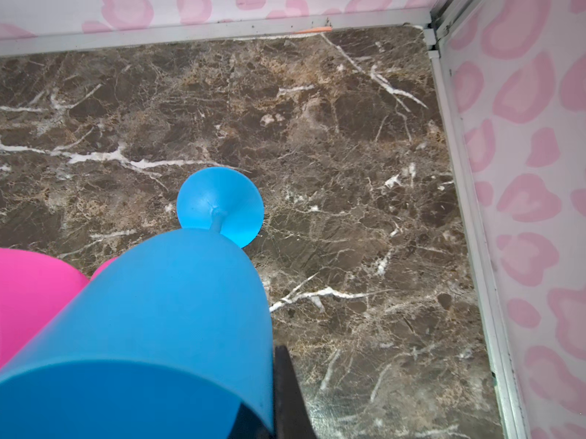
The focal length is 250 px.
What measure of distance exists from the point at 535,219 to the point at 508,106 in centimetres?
12.8

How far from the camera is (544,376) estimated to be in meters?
0.317

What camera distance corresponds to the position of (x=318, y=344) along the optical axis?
26.3 cm

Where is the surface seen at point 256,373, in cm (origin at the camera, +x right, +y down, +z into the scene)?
(-1.0, 3.7, 6.2)

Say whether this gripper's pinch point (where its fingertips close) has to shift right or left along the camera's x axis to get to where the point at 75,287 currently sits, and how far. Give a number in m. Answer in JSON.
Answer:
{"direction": "left", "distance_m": 0.119}

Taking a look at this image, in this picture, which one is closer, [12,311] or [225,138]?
[12,311]

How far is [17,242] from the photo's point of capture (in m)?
0.229

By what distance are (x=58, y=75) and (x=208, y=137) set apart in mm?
183

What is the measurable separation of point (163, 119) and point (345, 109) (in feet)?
0.696

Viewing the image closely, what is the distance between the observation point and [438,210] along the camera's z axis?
30.1 centimetres

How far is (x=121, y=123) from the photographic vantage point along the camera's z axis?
10.17 inches

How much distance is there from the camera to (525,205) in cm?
31.5

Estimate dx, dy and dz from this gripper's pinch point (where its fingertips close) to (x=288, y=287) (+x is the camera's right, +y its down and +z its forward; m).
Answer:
(0.005, 0.018, 0.172)

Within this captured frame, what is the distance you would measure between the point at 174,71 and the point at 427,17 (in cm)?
33.9

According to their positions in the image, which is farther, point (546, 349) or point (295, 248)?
point (546, 349)

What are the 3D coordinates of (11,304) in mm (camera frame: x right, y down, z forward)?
(-117, 33, 91)

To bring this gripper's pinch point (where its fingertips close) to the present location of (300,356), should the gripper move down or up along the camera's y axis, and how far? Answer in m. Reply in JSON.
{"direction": "down", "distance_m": 0.084}

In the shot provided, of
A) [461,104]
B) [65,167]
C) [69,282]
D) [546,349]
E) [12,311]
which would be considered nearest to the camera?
[12,311]

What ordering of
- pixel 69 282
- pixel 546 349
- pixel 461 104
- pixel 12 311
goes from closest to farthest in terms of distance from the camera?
pixel 12 311 < pixel 69 282 < pixel 546 349 < pixel 461 104

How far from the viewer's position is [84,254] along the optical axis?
0.237 metres

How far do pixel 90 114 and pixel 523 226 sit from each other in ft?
1.695

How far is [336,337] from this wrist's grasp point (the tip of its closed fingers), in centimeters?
19.4

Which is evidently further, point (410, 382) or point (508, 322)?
point (508, 322)

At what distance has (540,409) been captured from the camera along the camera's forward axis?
0.324 metres

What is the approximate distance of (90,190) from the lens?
24.5cm

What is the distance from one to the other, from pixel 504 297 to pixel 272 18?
456 mm

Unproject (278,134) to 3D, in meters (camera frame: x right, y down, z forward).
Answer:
(-0.017, -0.092, 0.283)
